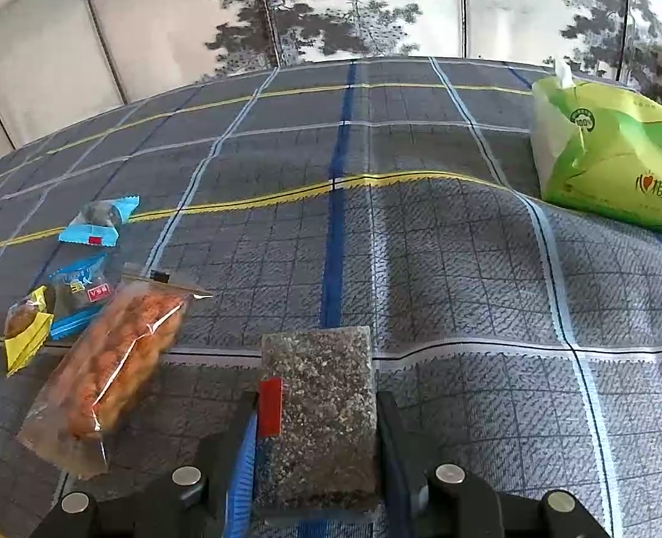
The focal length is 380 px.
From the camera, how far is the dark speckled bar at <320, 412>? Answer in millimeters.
Around 99 millimeters
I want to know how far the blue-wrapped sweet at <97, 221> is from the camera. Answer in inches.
Around 8.3 inches
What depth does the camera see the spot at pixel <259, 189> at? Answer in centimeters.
Around 23.6 centimeters
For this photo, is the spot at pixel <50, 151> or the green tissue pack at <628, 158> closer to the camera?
The green tissue pack at <628, 158>
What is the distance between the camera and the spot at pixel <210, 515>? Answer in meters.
Around 0.061 meters
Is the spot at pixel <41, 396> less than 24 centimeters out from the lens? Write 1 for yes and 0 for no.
1
